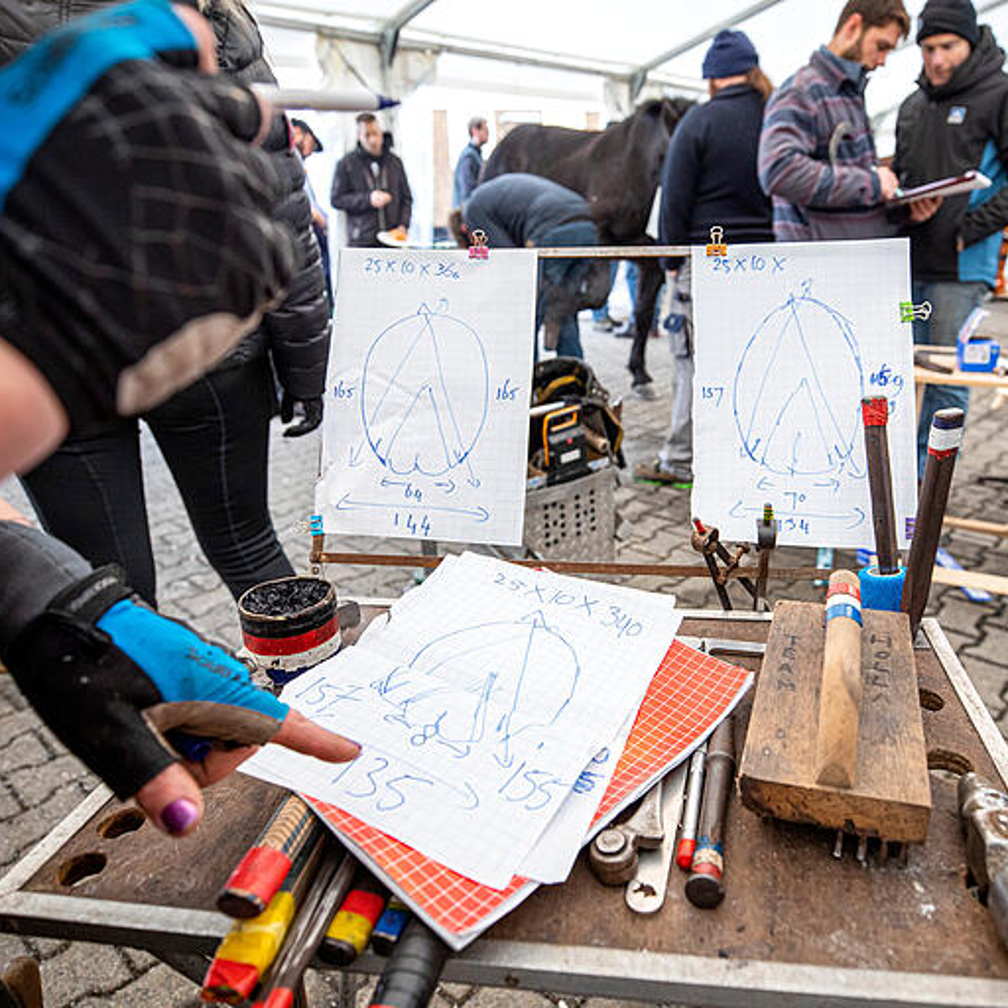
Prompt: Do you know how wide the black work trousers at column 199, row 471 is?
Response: Around 1.2 feet, I'd say.

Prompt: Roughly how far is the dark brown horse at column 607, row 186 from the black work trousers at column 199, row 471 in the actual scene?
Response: approx 11.9 feet

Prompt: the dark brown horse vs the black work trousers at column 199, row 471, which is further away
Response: The dark brown horse is the more distant one.

